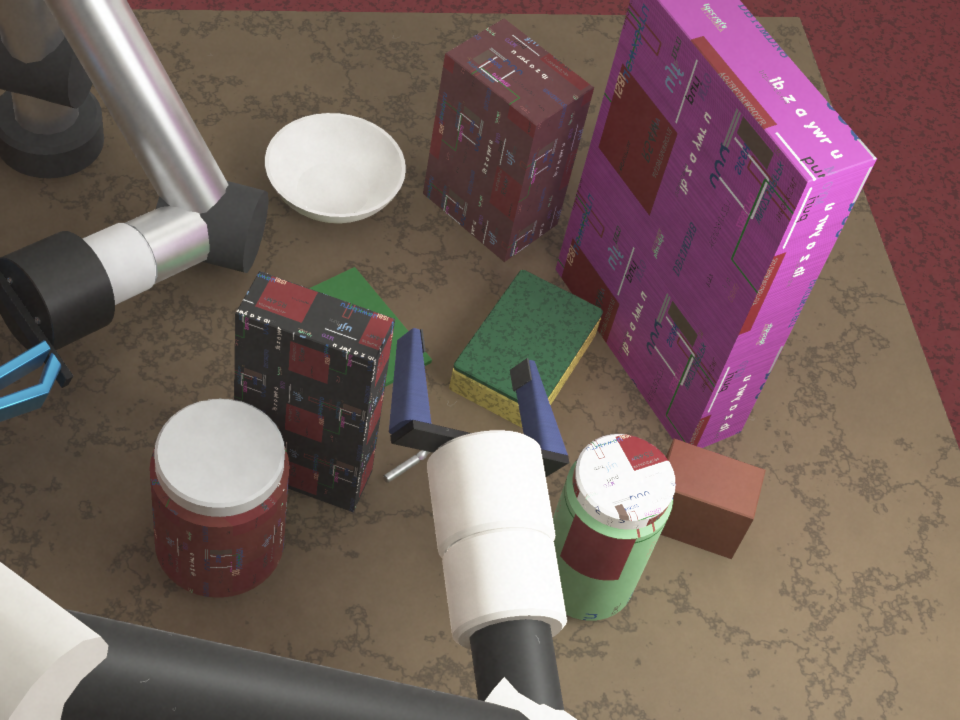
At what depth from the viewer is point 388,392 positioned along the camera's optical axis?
1.15 meters

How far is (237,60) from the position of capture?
133.1 centimetres

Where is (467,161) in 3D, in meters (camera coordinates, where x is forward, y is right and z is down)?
(1.198, -0.010, -0.155)

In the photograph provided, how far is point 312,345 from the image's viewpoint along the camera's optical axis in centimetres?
94.5

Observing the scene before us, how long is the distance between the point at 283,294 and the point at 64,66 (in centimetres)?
31.4

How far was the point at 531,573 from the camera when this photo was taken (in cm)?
86.2

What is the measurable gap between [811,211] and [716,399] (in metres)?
0.20

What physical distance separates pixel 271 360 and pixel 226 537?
0.375ft

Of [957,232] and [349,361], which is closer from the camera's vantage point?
[349,361]

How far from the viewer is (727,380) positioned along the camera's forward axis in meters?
1.08

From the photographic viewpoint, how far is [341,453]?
1029 mm

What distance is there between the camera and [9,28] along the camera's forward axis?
1112mm

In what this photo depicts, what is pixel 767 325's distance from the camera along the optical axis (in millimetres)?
1040

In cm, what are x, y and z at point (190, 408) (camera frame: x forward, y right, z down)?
(97.4, -18.3, 3.1)

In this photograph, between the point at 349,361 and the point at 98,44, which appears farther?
the point at 98,44

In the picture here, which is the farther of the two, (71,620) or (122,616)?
(122,616)

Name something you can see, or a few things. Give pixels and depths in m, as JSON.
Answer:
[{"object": "jar", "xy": [610, 522], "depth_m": 0.954}, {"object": "bowl", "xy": [335, 167], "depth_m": 1.268}]

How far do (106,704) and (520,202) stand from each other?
65.0 cm
